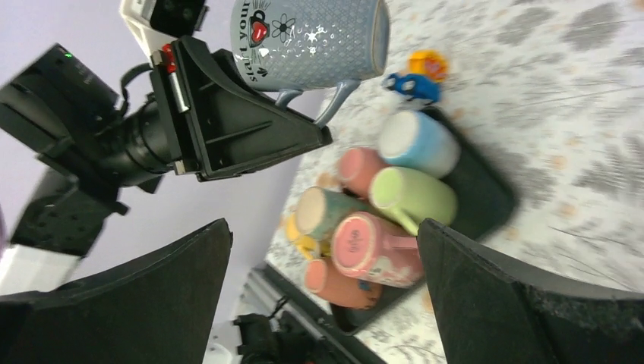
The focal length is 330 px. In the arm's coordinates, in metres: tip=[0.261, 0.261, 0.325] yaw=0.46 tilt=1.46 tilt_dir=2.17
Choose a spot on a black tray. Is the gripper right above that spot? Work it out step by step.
Black tray: pixel (484, 189)
Where the gripper would land: (570, 303)
Error right in the picture: about -0.051 m
Error up in the picture: about 0.150 m
Picture right, in the arm's axes = (cos(yaw), sin(yaw)) = (cos(0.46), sin(0.46)) = (0.896, 0.444)
Picture up, in the arm's axes = (-sin(yaw), cos(yaw)) = (-0.444, 0.896)
Move = error right * picture right + error up * picture up = -0.051 * (0.896, 0.444) + 0.150 * (-0.444, 0.896) = (-0.112, 0.112) m
Target = tip + move = (0.261, 0.261) + (-0.112, 0.112) = (0.149, 0.373) m
Length of the move = sqrt((-0.112)^2 + 0.112^2) = 0.158 m
Lined up (within 0.02 m)? 0.158 >= 0.02, so no
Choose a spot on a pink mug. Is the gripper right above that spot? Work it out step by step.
Pink mug: pixel (374, 249)
Where the gripper would land: (570, 303)
Error right in the picture: about -0.149 m
Error up in the picture: about 0.069 m
Picture right, in the arm's axes = (cos(yaw), sin(yaw)) = (cos(0.46), sin(0.46)) = (0.896, 0.444)
Picture up, in the arm's axes = (-sin(yaw), cos(yaw)) = (-0.444, 0.896)
Move = error right * picture right + error up * picture up = -0.149 * (0.896, 0.444) + 0.069 * (-0.444, 0.896) = (-0.164, -0.004) m
Target = tip + move = (0.261, 0.261) + (-0.164, -0.004) = (0.097, 0.257) m
Length of the move = sqrt((-0.164)^2 + (-0.004)^2) = 0.164 m
Lined up (within 0.02 m)? 0.164 >= 0.02, so no
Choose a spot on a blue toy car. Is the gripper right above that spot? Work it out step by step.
Blue toy car: pixel (412, 85)
Where the gripper would land: (570, 303)
Error right in the picture: about -0.091 m
Error up in the picture: about 0.336 m
Picture right, in the arm's axes = (cos(yaw), sin(yaw)) = (cos(0.46), sin(0.46)) = (0.896, 0.444)
Picture up, in the arm's axes = (-sin(yaw), cos(yaw)) = (-0.444, 0.896)
Move = error right * picture right + error up * picture up = -0.091 * (0.896, 0.444) + 0.336 * (-0.444, 0.896) = (-0.231, 0.261) m
Target = tip + move = (0.261, 0.261) + (-0.231, 0.261) = (0.030, 0.522) m
Length of the move = sqrt((-0.231)^2 + 0.261^2) = 0.349 m
Lined up (within 0.02 m)? 0.349 >= 0.02, so no
